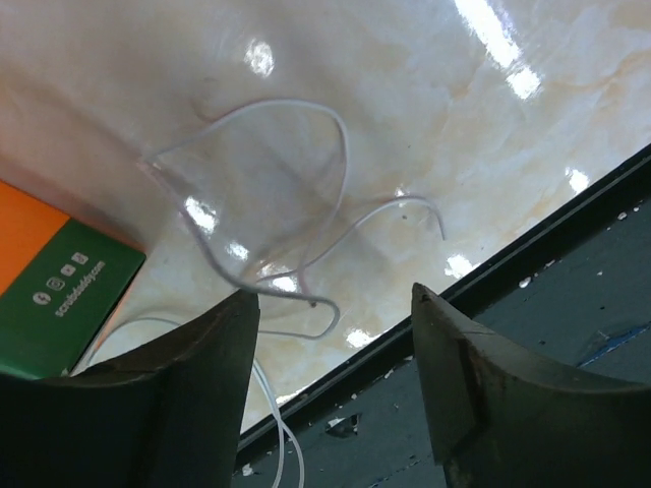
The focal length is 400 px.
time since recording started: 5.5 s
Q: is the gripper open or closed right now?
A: it's open
Q: Pick the nearer of the spot at pixel (627, 249) and the orange-green box at pixel (56, 280).
A: orange-green box at pixel (56, 280)
Q: does the spot at pixel (10, 294) exceed 20 centimetres in distance from the camera
A: No
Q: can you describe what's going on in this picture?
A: two dark gripper fingers reach in from the bottom over a shiny, marbled beige surface with a thin pale cord looping across it. part of a coloured box with white printing shows at the left edge. a dark, scuffed surface with a raised edge fills the lower right.
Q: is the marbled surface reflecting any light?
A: yes, there are bright glare spots
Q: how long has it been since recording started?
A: 5.5 s
